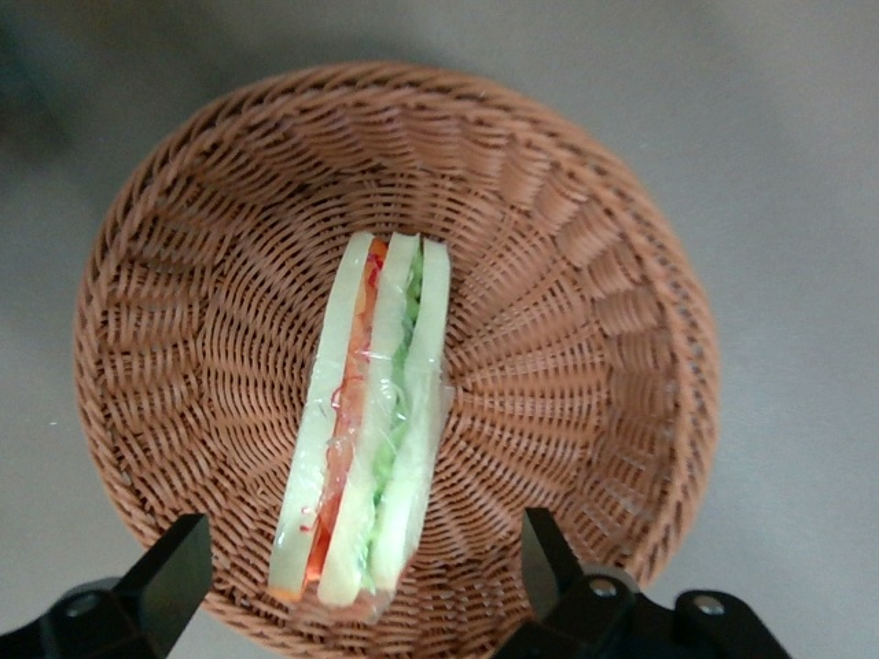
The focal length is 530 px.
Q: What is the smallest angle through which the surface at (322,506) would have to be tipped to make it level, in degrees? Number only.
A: 33
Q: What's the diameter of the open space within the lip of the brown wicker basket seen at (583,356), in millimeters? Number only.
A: 267
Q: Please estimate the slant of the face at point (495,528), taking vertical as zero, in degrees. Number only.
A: 87
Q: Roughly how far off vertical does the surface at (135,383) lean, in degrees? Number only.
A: 37
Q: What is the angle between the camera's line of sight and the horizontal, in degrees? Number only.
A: 75
